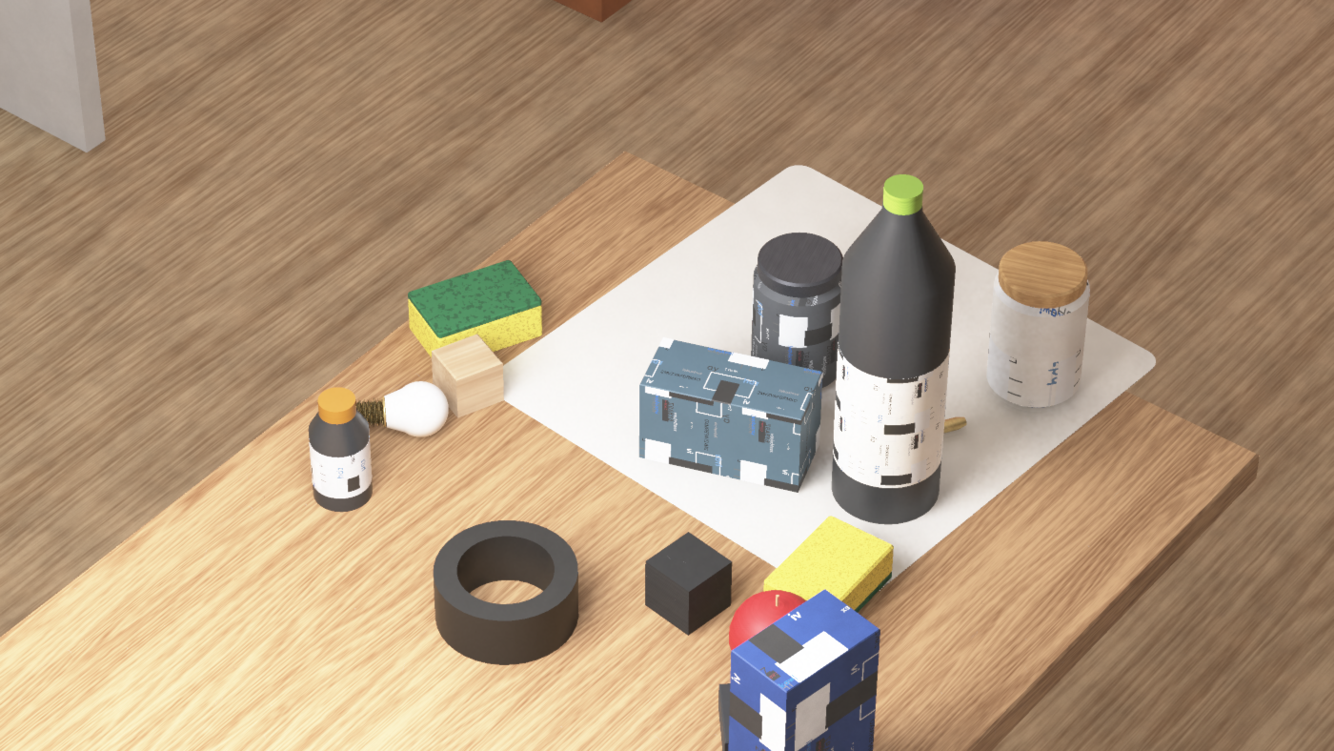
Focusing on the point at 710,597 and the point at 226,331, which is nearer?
the point at 710,597

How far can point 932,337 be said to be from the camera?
2.924 metres

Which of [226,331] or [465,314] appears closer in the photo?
[465,314]

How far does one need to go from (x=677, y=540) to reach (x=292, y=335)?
1520mm

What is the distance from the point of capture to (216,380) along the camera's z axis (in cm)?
433.9

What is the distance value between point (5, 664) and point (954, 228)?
1.897 m

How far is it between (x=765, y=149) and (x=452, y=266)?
0.444 m

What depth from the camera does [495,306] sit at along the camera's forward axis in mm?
3183

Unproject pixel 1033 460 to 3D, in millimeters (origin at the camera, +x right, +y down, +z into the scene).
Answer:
(301, 70, 3101)

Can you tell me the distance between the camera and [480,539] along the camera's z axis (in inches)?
116.37

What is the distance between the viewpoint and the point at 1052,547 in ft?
9.920

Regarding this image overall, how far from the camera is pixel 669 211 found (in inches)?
131.76

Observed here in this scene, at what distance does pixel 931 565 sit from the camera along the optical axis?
3007 millimetres

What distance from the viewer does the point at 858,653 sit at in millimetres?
2716

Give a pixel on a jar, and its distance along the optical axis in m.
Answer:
(798,302), 3.092 m

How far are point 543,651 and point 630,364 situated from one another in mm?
353

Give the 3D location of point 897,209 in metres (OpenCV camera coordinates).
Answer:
(0.175, -0.126, 2.868)

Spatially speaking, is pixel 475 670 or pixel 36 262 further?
pixel 36 262

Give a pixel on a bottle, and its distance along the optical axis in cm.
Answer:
(893, 362), 292.9 cm
